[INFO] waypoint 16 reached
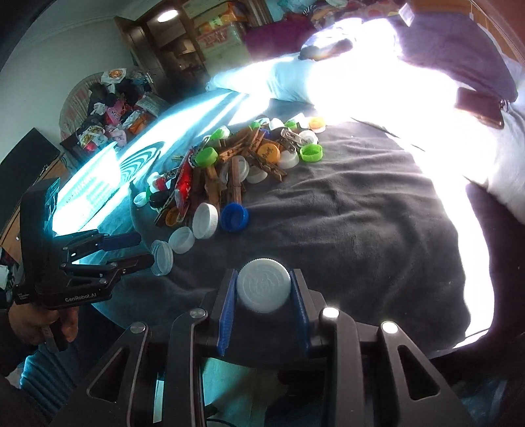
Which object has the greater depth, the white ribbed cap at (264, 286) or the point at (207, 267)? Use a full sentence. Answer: Of the white ribbed cap at (264, 286) and the point at (207, 267), the one sitting further away is the point at (207, 267).
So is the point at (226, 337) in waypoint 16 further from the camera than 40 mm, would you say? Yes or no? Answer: Yes.
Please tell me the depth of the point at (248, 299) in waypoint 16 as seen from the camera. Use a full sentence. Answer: The point at (248, 299) in waypoint 16 sits 99 mm from the camera.
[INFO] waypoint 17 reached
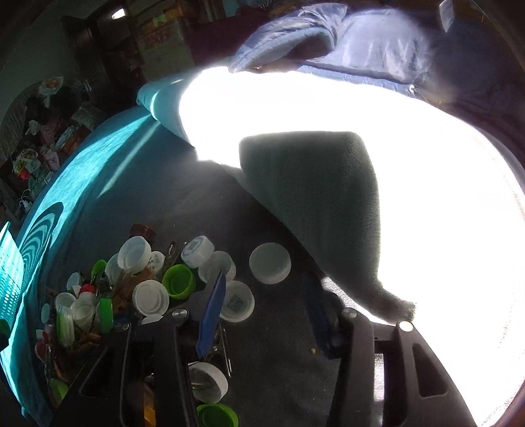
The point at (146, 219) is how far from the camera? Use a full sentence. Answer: Measured from the camera, the point at (146, 219) is 229 mm away.
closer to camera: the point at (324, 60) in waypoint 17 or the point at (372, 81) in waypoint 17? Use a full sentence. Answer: Checking the point at (324, 60) in waypoint 17 against the point at (372, 81) in waypoint 17, the one with less depth is the point at (372, 81) in waypoint 17.
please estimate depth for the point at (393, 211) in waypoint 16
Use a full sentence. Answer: Judging by eye, the point at (393, 211) in waypoint 16 is 159 mm from the camera.
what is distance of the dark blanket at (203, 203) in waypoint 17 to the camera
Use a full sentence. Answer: The dark blanket at (203, 203) in waypoint 17 has a depth from the camera of 225 mm.
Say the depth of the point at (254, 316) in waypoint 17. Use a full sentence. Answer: The camera sees the point at (254, 316) in waypoint 17 at a depth of 136 mm.
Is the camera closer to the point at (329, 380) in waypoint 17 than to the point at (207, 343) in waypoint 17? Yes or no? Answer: No.
